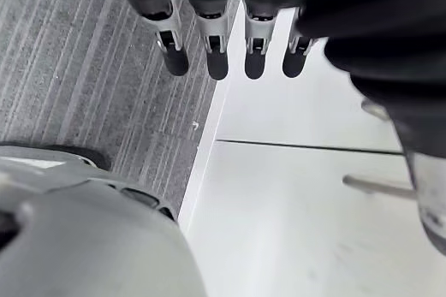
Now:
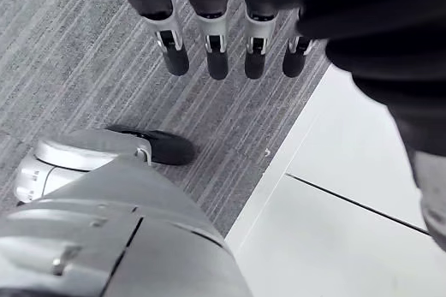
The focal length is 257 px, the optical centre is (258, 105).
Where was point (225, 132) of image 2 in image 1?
[142, 116]
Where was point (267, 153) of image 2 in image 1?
[196, 126]
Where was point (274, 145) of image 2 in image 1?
[200, 115]
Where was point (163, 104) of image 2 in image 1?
[55, 105]
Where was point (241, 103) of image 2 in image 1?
[151, 81]
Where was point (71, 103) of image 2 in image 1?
out of view
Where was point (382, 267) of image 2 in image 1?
[291, 192]
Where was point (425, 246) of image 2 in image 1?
[318, 159]
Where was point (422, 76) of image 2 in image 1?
on the gripper
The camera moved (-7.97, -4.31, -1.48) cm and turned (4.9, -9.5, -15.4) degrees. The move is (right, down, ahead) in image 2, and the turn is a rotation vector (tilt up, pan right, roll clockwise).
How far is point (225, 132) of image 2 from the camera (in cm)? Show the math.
In image 1: (142, 116)
Lens distortion: small
Without the rotation = (142, 116) rotated by (-4.9, 9.5, 15.4) degrees = (188, 113)
Disparity in x = 188 − 225 = -37 px
Pixels from centre = 188 − 258 = -70 px
Depth = (focal length × move right − pixels from centre × move ahead) / disparity = (257 × (-7.97) − (-70) × (-1.48)) / (-37) = (-2048.29 − 103.6) / (-37) = -2151.89 / (-37) = 58.2 cm
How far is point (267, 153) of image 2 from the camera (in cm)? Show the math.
In image 1: (196, 126)
Lens distortion: small
Without the rotation = (196, 126) rotated by (-4.9, 9.5, 15.4) degrees = (233, 136)
Disparity in x = 233 − 267 = -34 px
Pixels from centre = 233 − 258 = -25 px
Depth = (focal length × move right − pixels from centre × move ahead) / disparity = (257 × (-7.97) − (-25) × (-1.48)) / (-34) = (-2048.29 − 37) / (-34) = -2085.29 / (-34) = 61.3 cm
